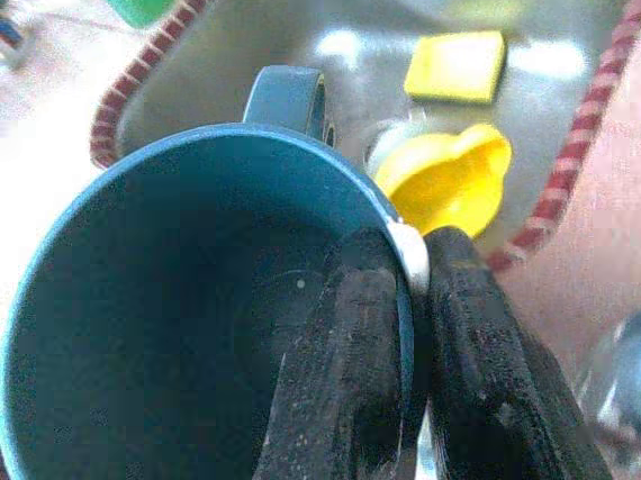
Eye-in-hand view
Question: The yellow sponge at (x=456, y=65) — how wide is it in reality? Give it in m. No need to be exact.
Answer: 0.10 m.

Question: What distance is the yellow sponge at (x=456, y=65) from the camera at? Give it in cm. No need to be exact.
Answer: 46 cm.

